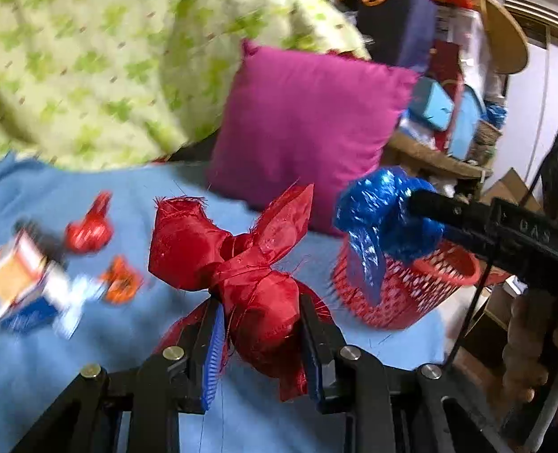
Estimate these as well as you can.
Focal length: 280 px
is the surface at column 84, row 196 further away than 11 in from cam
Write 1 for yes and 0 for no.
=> 1
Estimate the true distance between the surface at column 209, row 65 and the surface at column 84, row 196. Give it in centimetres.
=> approx. 54.7 cm
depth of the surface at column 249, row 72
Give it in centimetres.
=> approx. 51.9 cm
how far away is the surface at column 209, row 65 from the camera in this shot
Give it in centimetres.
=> approx. 73.3 cm
